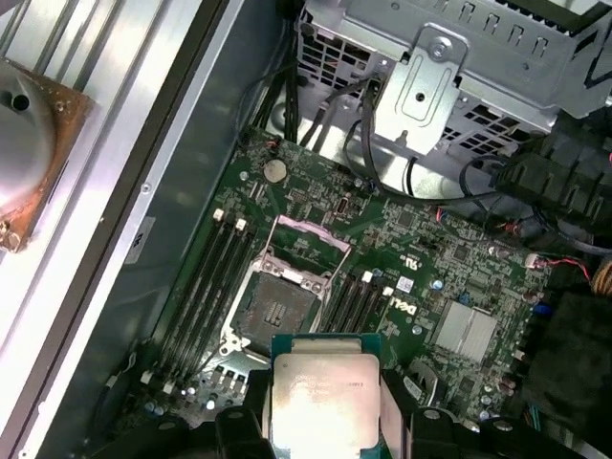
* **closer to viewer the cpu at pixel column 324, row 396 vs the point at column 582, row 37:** the cpu at pixel column 324, row 396
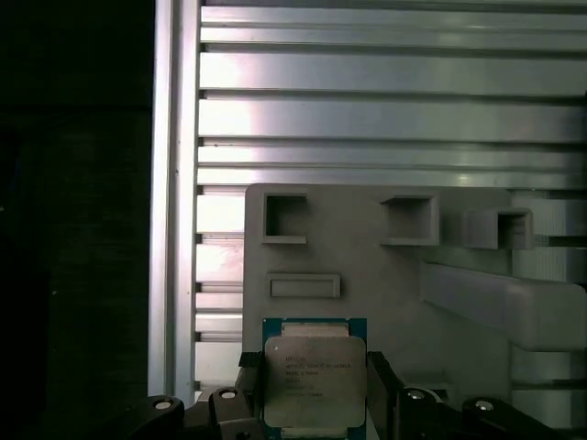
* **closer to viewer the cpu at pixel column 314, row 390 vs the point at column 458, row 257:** the cpu at pixel column 314, row 390
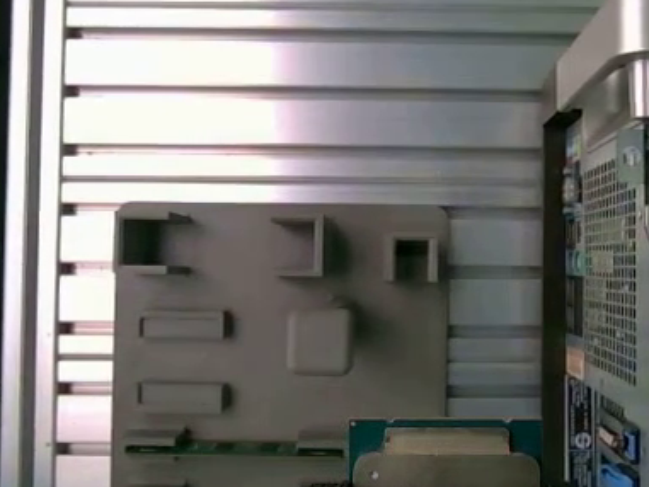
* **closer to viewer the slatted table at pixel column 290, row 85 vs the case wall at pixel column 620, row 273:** the case wall
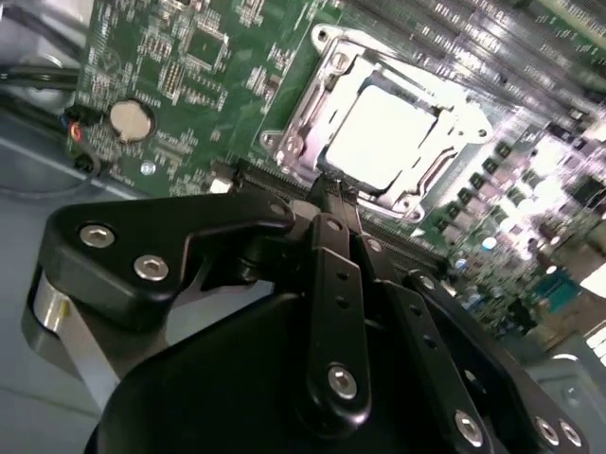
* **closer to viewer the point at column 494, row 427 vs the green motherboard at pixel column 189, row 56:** the point at column 494, row 427
